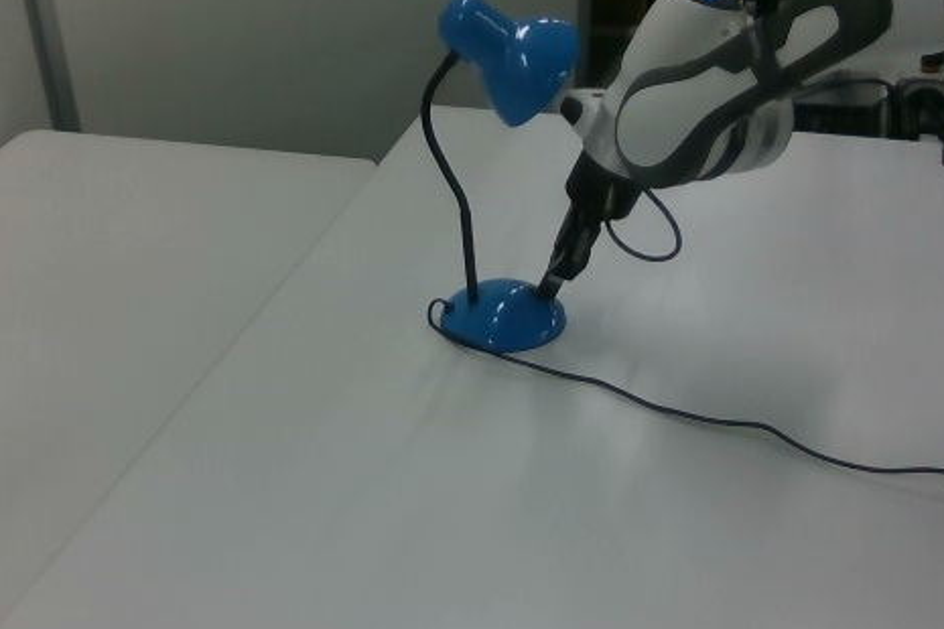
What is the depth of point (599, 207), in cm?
125.3
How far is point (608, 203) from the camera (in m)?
1.250
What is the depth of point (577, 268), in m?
1.285
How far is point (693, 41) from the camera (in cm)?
112.3
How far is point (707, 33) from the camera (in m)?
1.117
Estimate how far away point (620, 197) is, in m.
1.245
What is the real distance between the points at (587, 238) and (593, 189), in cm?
5.3
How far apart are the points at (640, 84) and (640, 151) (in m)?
0.059
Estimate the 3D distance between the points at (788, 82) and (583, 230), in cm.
31.7
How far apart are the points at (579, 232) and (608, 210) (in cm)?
3.6
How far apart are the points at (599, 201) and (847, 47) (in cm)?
33.1
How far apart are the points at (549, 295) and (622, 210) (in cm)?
14.0
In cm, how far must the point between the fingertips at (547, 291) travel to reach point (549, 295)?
1.4
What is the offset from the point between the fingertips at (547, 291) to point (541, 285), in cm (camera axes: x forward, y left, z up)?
-1.3, 0.9, 0.5
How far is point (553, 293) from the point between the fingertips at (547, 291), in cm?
1.8
